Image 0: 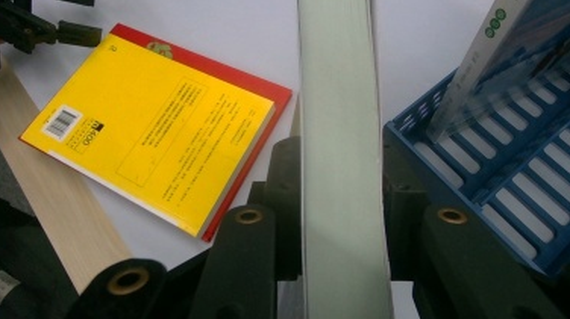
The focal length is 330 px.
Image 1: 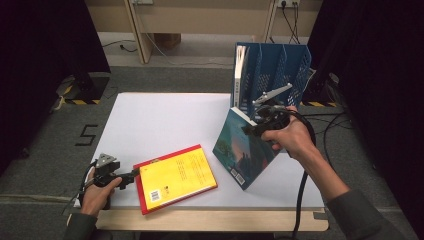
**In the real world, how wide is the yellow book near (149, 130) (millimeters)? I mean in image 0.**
145 mm

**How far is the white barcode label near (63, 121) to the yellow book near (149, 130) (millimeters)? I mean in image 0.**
95 mm

